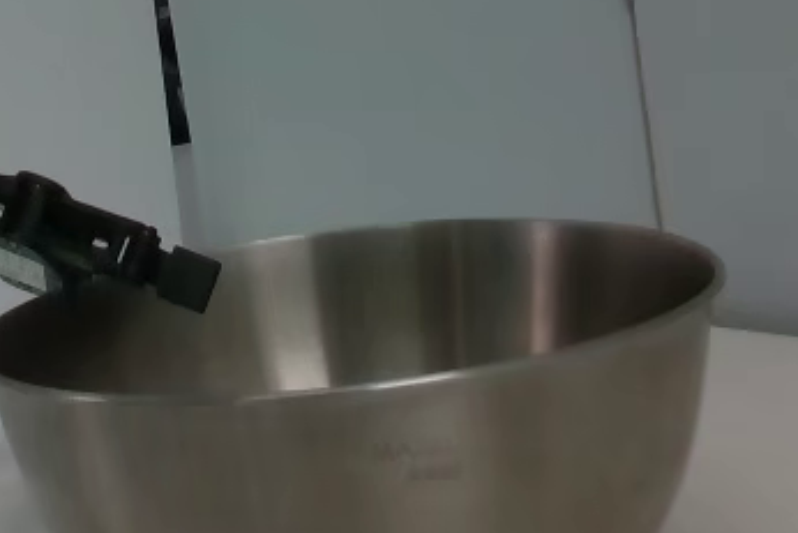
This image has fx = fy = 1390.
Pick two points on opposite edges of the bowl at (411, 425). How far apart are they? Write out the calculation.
Actual size ≈ 18.4 cm
Opposite edges: (5, 424), (693, 424)
Apparent size = 693 − 5 = 688 px
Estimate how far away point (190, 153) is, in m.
1.027
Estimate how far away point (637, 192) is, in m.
0.718
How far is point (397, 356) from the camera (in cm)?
52.3
